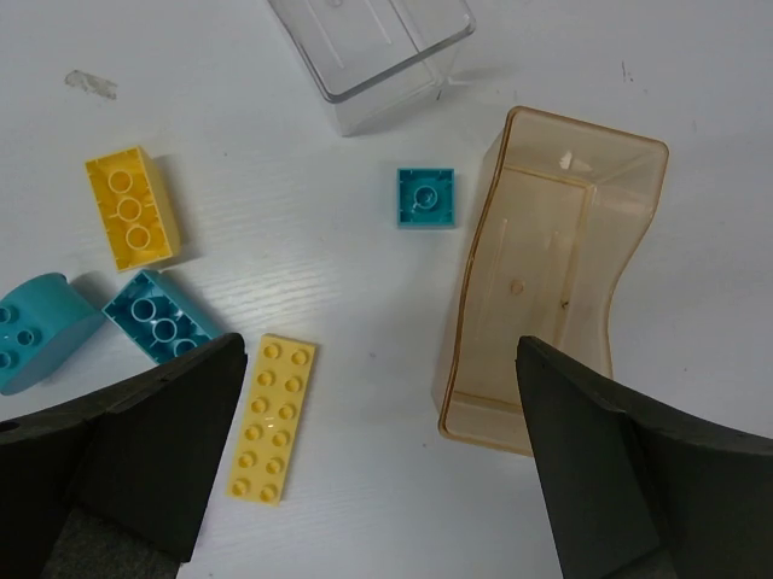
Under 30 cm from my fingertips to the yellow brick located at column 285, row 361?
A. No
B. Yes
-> B. Yes
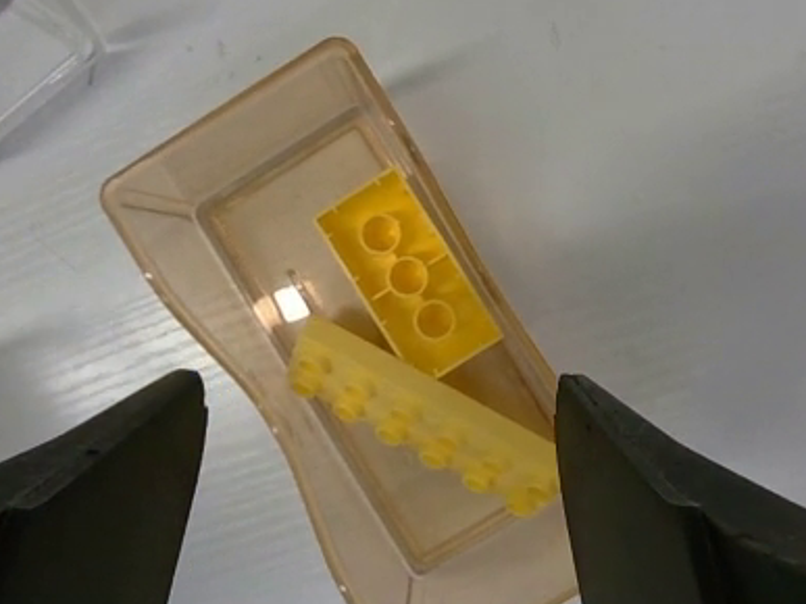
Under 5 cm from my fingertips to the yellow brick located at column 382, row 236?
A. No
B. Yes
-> A. No
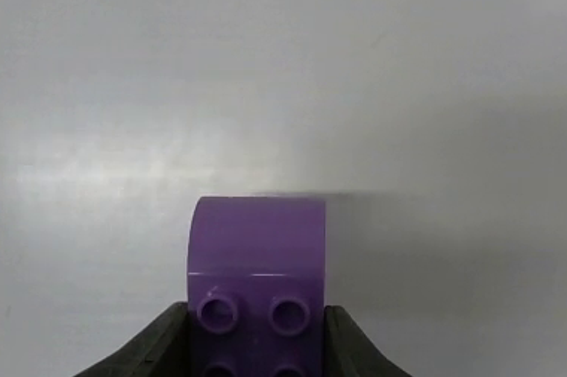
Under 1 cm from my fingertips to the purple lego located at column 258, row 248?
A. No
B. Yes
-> A. No
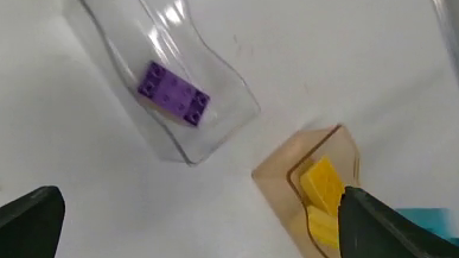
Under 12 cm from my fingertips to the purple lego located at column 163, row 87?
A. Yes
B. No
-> B. No
